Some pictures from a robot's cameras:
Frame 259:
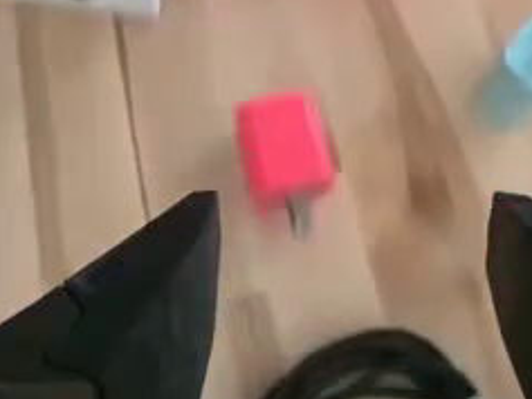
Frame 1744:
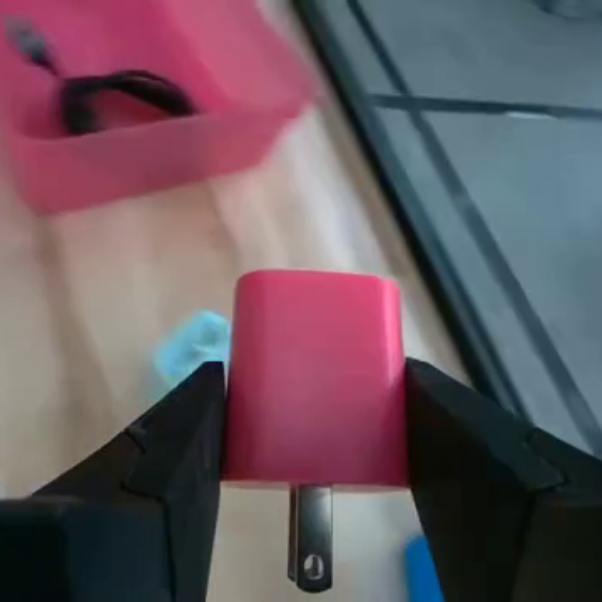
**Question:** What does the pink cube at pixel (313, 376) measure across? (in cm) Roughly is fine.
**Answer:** 3 centimetres

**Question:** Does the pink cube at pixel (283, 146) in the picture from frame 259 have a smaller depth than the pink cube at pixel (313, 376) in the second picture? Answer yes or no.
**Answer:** no

